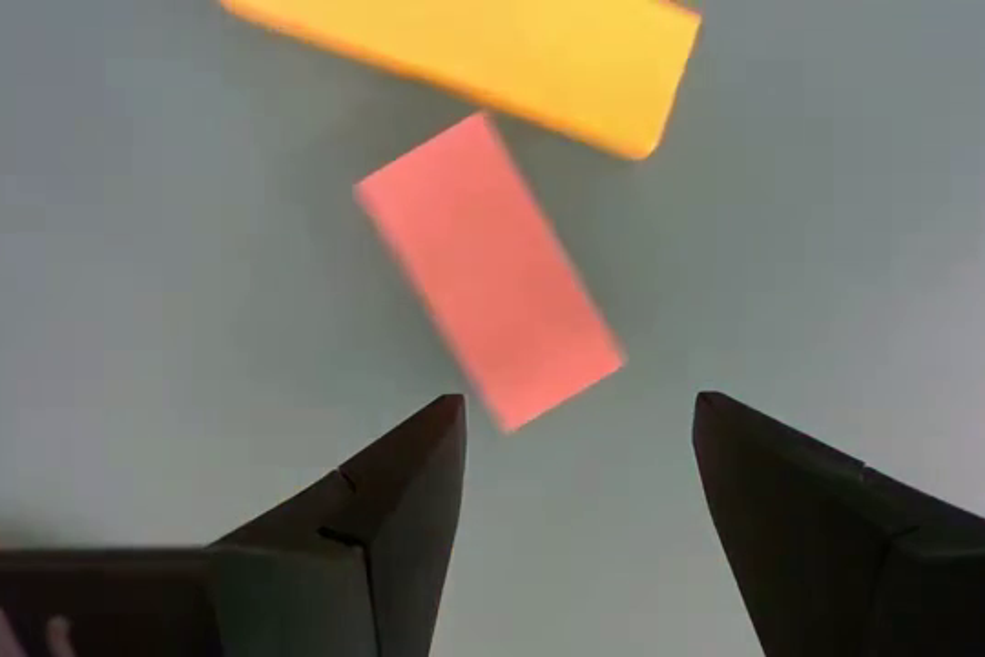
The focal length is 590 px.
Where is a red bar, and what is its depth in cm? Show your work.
Position in the image: (458, 218)
Endpoints: (416, 147), (565, 398)
Size in the image = √((565 - 416)² + (398 - 147)²) = 292 px
Real size ≈ 6.0 cm
Distance from the camera = focal length × real size / size in the image = 590 × 6.0 / 292 = 12.1 cm
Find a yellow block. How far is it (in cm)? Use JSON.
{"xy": [571, 62], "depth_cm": 11.8}
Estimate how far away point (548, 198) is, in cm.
13.7
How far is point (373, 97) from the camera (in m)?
0.130
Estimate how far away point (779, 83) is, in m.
0.138
